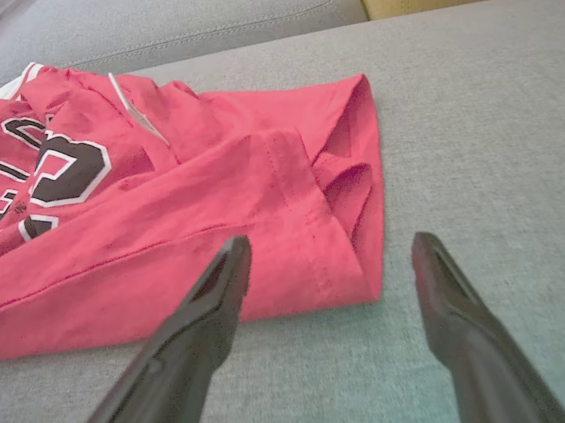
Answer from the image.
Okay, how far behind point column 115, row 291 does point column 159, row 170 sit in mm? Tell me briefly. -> Point column 159, row 170 is 34 millimetres farther back.
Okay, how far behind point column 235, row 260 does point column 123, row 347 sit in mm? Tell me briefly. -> Point column 123, row 347 is 76 millimetres farther back.
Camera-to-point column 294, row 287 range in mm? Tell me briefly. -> The camera is 151 millimetres from point column 294, row 287.
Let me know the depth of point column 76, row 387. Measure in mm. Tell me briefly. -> I'd say 168 millimetres.
